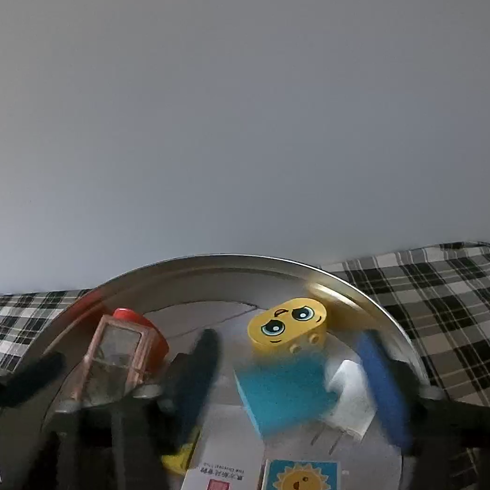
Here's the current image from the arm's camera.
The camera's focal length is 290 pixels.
Query: For someone facing the lens head-on, which arm, left or right, would have to reach across their body to touch the white charger?
Result: right
Query: Scanning sideways across the image, starting from which edge, left or right, would the white charger turn up later?
Result: left
